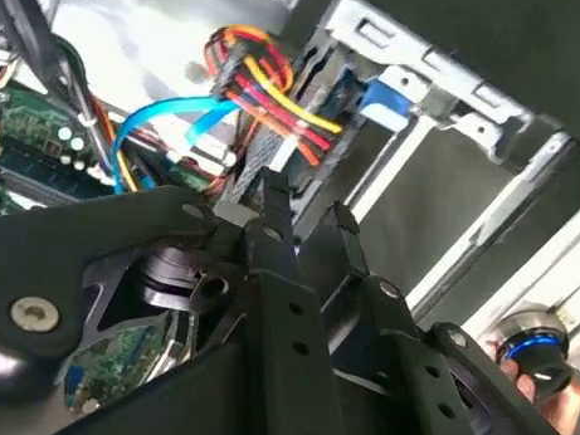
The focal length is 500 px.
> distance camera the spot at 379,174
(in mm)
200 millimetres
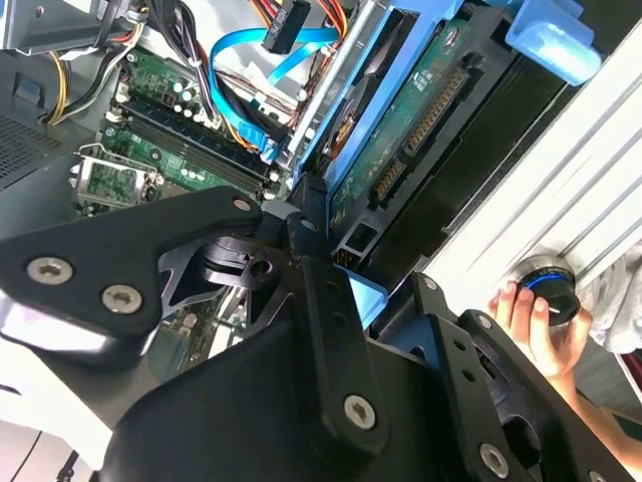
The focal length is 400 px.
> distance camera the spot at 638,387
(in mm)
823 millimetres
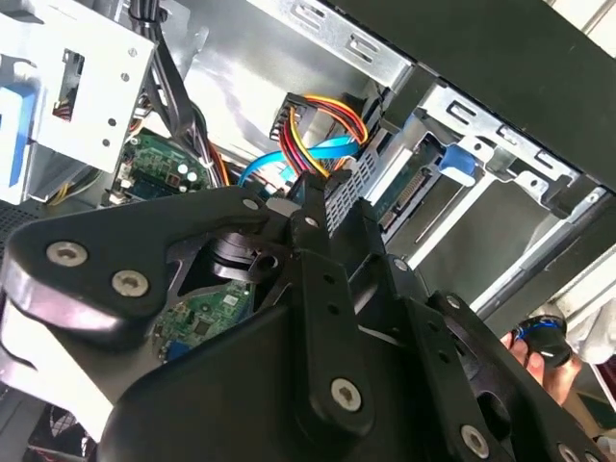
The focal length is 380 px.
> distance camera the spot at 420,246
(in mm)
202 millimetres
